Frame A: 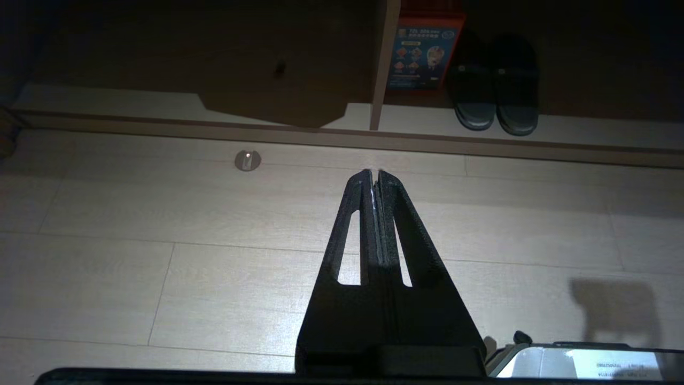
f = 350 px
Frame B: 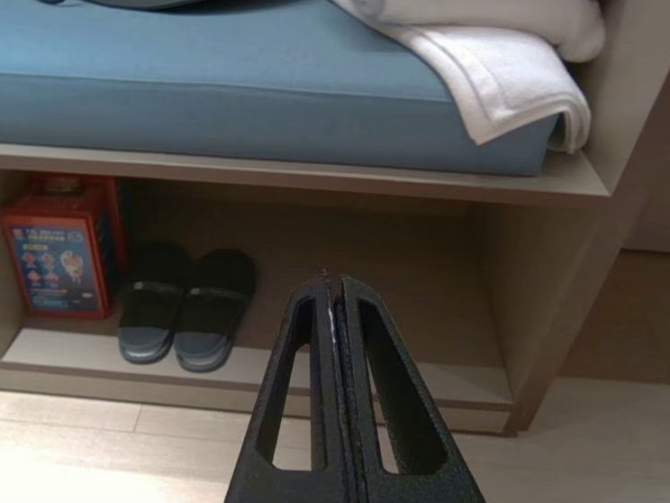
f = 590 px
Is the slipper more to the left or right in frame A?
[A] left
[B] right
[B]
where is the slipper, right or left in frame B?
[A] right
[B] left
[B]
